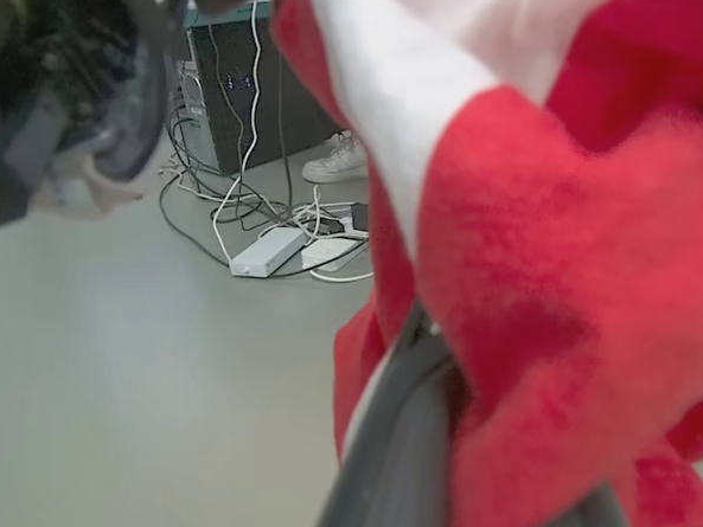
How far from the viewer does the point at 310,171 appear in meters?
1.824

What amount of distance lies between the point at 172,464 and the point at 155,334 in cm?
35.1

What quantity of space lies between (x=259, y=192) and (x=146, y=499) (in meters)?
1.051

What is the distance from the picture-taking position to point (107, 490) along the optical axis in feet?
2.782

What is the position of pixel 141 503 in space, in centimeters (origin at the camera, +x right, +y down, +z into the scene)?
(-26.0, 30.4, 81.7)

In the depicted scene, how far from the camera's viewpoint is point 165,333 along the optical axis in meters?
1.172

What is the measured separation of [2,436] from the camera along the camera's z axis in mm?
985

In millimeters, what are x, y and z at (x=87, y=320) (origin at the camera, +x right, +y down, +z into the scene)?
(-502, 107, 1257)

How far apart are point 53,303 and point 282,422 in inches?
26.93

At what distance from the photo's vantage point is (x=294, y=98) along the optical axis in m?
1.836

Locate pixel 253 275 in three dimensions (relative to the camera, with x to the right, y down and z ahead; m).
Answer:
(-0.204, 0.023, 1.319)

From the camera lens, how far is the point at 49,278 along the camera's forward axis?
1450 millimetres

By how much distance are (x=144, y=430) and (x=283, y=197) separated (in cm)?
87.4

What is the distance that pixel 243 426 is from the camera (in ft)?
2.993

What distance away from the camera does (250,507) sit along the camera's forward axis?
77.6 centimetres

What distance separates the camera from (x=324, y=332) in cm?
110.0

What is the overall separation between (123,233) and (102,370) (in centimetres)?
61.7

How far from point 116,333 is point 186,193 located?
714 millimetres
